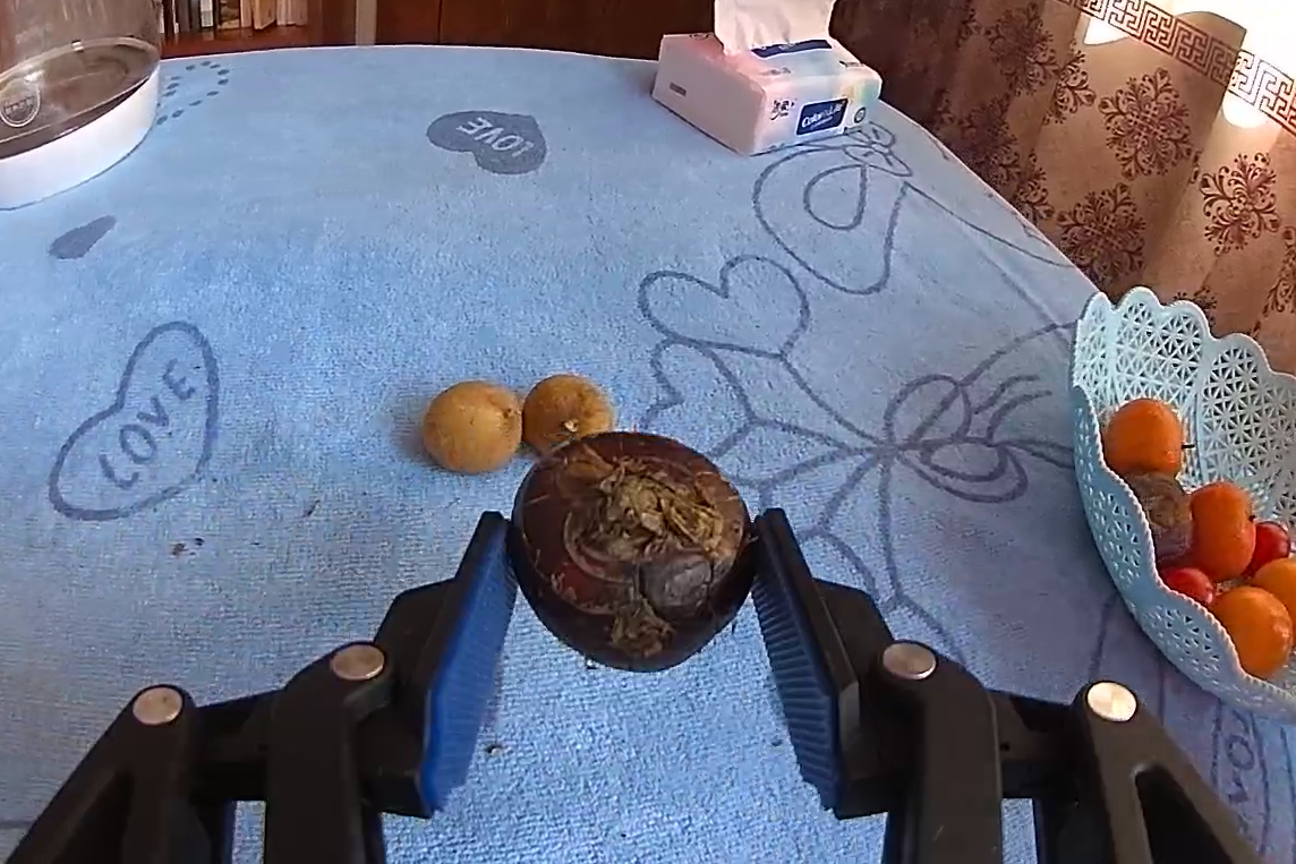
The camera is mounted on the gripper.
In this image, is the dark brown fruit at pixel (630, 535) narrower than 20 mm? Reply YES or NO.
NO
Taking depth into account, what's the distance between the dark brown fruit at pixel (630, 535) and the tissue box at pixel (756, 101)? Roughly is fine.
323 mm
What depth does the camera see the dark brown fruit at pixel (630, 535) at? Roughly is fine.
105 mm
